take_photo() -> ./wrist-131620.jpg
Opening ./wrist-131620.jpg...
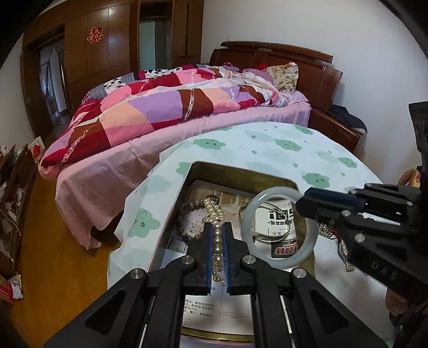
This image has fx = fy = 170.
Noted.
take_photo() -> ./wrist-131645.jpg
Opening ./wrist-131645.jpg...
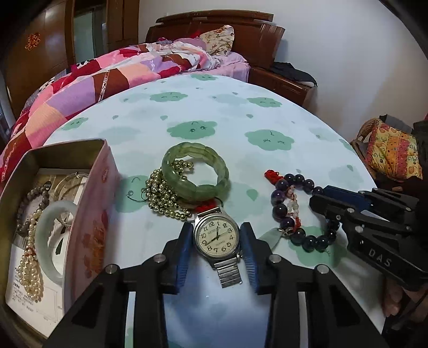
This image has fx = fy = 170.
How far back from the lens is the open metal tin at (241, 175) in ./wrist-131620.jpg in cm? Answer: That's 22.3 centimetres.
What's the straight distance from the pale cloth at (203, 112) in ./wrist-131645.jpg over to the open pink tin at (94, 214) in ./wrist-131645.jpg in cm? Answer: roughly 20.7 centimetres
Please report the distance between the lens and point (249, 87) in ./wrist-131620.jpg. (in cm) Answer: It's about 103.9 centimetres away.
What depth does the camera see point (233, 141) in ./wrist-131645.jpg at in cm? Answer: The depth is 19.9 centimetres.
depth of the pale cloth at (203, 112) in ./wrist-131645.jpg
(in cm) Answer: Roughly 23.7 centimetres.
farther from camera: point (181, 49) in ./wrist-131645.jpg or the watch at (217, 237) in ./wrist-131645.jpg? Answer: I'd go with point (181, 49) in ./wrist-131645.jpg.
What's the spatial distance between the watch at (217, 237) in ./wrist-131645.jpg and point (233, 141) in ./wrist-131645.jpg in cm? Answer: It's about 12.7 centimetres.
